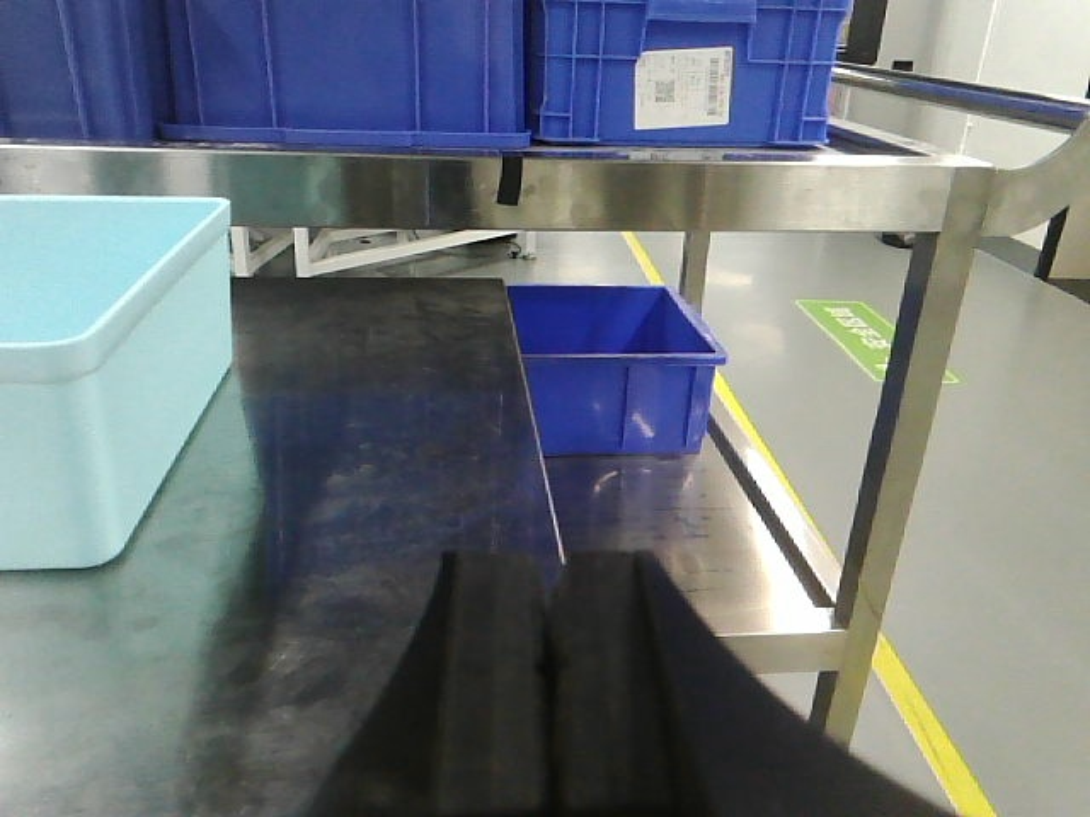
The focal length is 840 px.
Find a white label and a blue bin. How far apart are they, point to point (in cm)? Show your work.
White label: at (683, 85), depth ~ 81.4 cm
Blue bin: at (304, 72), depth ~ 77.3 cm
Gap across the image ~ 35.3 cm
Depth gap = 81.4 - 77.3 = 4.1 cm
Distance = sqrt(gap across the image**2 + depth gap**2) = sqrt(35.3**2 + 4.1**2) = 35.5 cm
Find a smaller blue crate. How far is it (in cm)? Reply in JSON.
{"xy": [619, 358], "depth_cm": 116.2}
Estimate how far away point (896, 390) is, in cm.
78.5
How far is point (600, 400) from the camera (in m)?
1.186
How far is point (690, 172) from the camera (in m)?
0.660
